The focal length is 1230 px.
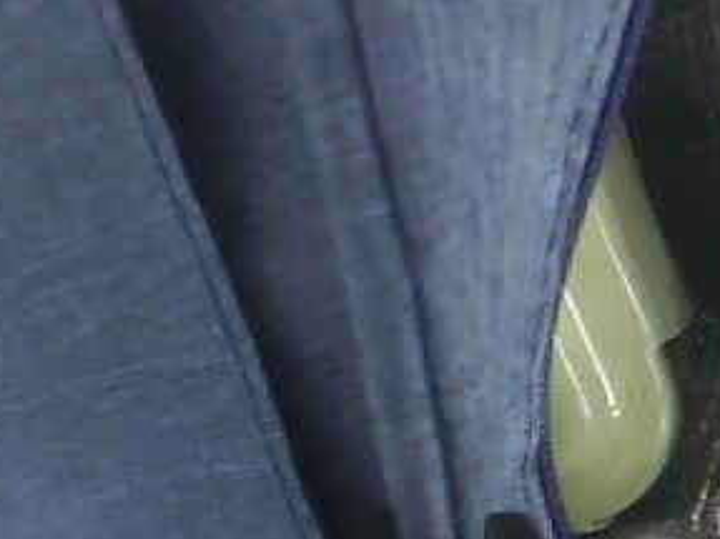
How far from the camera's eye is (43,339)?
0.466 ft

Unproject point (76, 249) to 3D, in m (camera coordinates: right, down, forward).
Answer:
(-0.030, -0.002, 0.133)

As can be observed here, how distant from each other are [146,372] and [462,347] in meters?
0.042

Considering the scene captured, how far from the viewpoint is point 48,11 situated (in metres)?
0.123

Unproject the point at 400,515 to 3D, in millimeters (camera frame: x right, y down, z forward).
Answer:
(4, 22, 109)

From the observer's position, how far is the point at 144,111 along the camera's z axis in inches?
4.75

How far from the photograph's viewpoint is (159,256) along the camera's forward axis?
0.127 meters

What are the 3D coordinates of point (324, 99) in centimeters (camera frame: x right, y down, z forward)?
(-0.3, -1.5, 10.6)

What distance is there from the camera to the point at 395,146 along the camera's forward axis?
0.105 metres

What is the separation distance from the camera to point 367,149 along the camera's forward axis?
105mm

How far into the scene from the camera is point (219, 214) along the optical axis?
0.121 m

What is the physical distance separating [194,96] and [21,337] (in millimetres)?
43

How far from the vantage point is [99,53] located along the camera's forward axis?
121 mm

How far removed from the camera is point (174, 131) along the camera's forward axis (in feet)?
0.396
